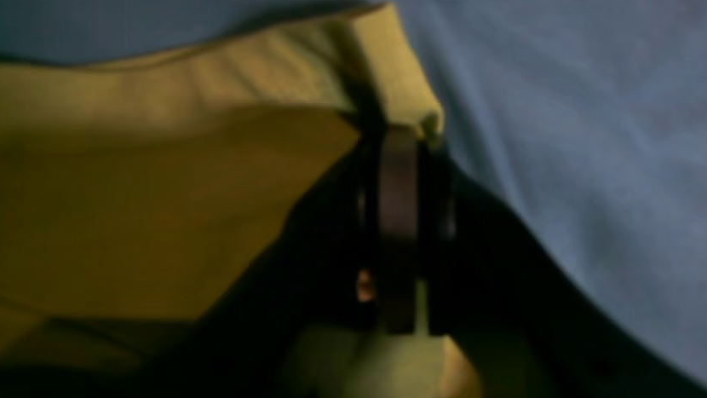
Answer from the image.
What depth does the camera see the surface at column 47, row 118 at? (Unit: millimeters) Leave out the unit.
111
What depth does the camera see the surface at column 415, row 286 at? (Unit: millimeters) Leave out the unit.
95
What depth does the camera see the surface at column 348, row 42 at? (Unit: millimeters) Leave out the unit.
103
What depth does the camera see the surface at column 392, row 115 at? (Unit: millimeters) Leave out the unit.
100
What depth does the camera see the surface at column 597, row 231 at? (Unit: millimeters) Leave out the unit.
110
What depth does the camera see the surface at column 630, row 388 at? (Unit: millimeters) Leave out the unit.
51
